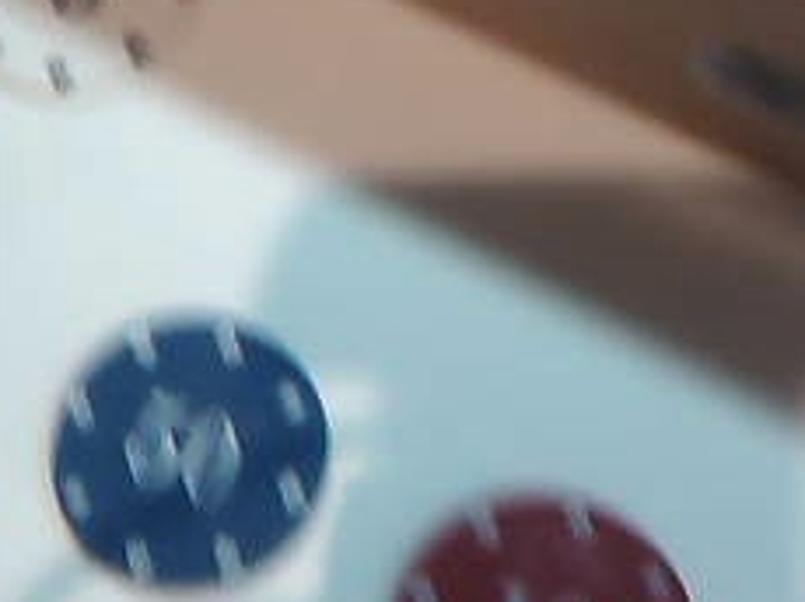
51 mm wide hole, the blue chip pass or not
Yes.
